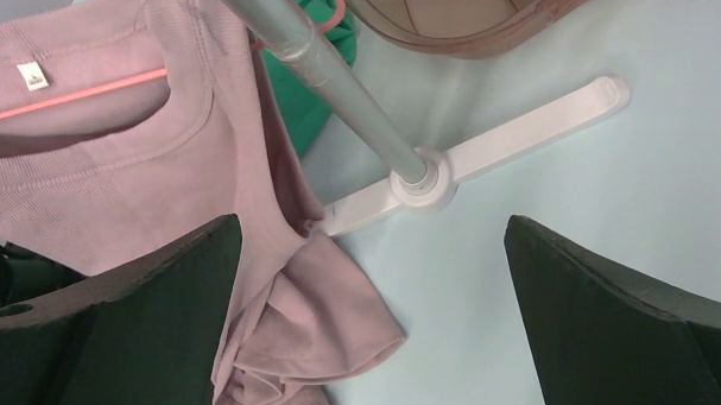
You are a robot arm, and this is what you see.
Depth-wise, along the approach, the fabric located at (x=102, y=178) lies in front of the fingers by 9.8 cm.
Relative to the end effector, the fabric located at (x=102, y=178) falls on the left.
